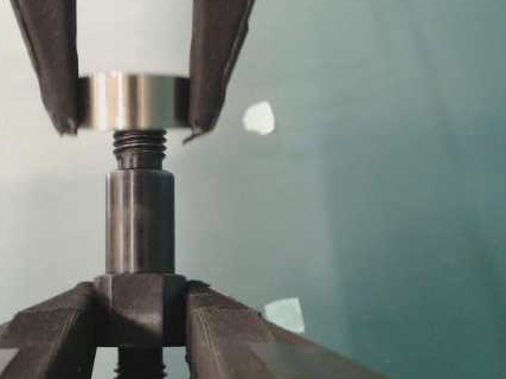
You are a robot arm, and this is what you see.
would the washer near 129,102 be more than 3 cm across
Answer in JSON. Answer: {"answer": false}
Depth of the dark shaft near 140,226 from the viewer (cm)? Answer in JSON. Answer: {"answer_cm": 15.6}
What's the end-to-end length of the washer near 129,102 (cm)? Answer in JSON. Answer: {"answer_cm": 2.2}
